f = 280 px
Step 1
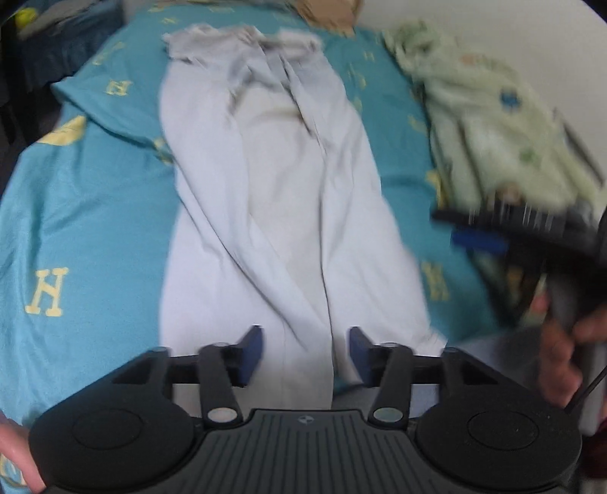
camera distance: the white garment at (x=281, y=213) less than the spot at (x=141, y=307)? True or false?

false

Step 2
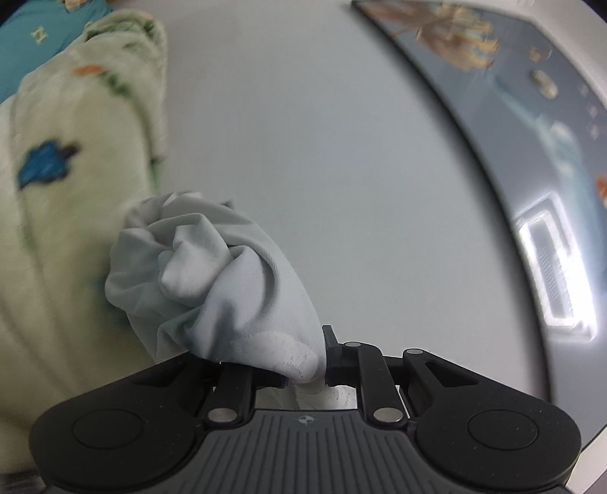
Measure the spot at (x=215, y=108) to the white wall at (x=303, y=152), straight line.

26.2 centimeters

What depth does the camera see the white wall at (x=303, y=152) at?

53.6 centimeters

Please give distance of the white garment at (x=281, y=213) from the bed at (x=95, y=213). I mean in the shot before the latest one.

18.6 centimeters

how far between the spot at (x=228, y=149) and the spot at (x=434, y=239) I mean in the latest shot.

45.3 centimeters

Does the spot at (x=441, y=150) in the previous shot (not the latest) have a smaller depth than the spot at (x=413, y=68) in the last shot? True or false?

true

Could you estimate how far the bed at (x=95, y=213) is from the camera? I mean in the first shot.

21.4 centimeters

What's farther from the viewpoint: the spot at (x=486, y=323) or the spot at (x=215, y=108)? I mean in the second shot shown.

the spot at (x=215, y=108)

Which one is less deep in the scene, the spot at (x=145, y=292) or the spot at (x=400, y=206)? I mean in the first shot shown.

the spot at (x=145, y=292)

